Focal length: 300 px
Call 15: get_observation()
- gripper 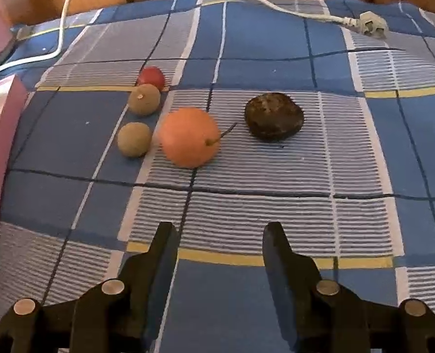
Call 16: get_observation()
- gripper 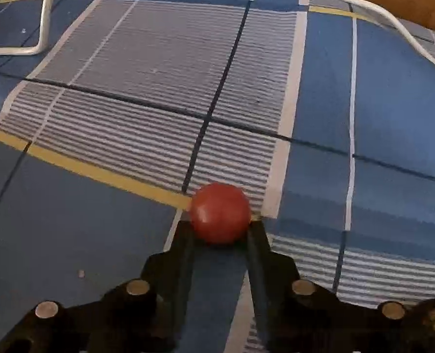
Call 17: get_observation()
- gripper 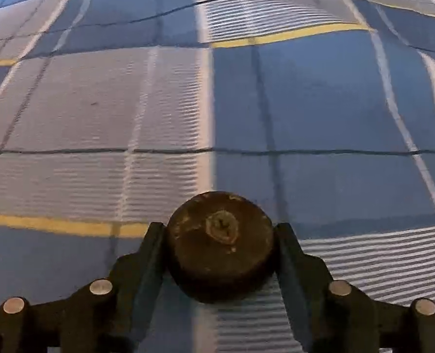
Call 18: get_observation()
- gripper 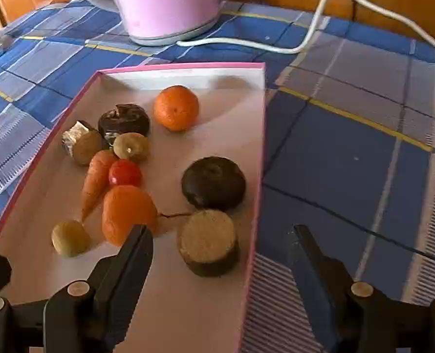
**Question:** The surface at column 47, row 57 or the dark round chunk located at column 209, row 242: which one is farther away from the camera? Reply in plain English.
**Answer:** It's the surface at column 47, row 57.

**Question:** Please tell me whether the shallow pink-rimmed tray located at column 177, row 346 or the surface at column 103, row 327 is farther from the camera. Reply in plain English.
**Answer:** The farther one is the shallow pink-rimmed tray located at column 177, row 346.

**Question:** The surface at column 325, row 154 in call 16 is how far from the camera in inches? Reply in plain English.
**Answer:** The depth is 5.8 in.

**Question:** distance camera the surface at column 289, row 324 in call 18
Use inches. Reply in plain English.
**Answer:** It's 6.3 in away.

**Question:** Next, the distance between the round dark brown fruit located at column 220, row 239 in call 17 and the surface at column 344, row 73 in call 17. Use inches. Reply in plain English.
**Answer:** Looks like 6.2 in.

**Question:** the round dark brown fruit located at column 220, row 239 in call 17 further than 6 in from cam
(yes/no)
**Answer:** no

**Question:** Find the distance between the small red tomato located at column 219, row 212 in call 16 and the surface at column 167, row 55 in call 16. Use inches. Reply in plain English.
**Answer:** Just about 4.5 in.

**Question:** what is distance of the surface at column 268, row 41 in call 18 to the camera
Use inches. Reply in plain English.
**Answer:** Roughly 13.7 in from the viewpoint.

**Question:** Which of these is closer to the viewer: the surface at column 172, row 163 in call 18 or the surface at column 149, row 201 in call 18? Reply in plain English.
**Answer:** The surface at column 149, row 201 in call 18, it seems.

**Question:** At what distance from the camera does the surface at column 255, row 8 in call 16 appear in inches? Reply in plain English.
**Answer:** Roughly 7.6 in from the viewpoint.

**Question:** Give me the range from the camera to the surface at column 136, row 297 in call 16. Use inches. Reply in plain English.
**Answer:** About 3.0 in.

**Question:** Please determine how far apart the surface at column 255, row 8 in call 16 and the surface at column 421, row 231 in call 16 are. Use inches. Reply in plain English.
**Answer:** Around 7.2 in, point to point.

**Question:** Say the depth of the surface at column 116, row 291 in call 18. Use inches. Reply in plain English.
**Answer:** Estimated at 3.1 in.

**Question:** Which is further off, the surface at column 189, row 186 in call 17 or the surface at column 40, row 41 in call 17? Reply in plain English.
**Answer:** The surface at column 40, row 41 in call 17 is the farther one.

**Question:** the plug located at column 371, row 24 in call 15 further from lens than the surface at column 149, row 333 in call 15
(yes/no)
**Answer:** yes

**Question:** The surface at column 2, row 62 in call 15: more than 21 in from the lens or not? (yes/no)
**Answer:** no

